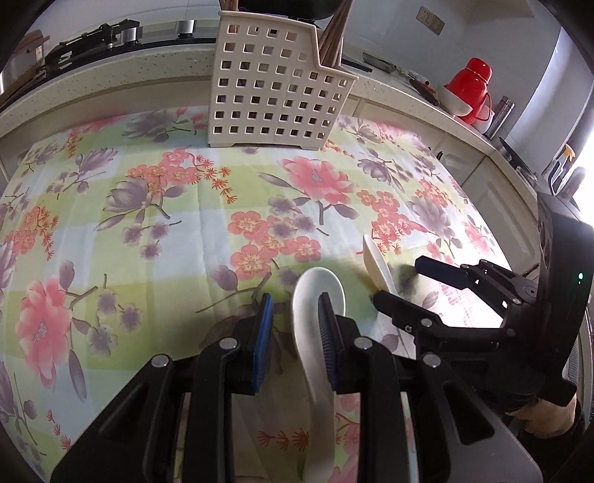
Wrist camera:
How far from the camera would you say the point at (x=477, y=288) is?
About 5.8 in.
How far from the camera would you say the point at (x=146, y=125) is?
About 8.7 in.
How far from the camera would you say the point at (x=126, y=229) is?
About 5.6 in.
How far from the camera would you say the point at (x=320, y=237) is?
About 7.5 in.
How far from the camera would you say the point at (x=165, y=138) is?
About 8.4 in.
